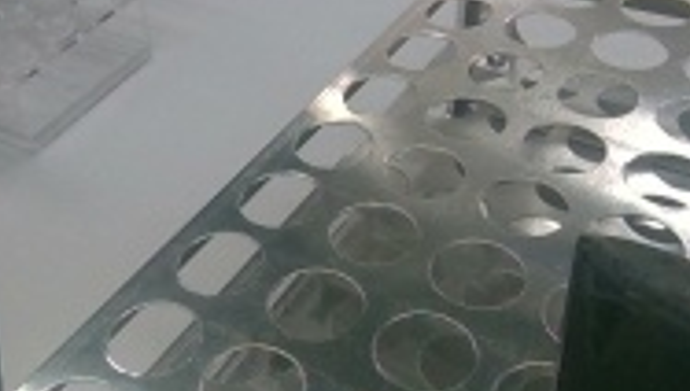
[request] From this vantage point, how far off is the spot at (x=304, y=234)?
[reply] 17.6 cm
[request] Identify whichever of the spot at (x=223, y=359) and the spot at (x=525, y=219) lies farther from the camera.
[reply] The spot at (x=525, y=219)
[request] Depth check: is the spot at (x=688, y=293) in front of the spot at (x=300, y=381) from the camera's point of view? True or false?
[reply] True
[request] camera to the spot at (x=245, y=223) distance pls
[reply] 17.9 cm
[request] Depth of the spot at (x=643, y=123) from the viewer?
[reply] 20.5 cm
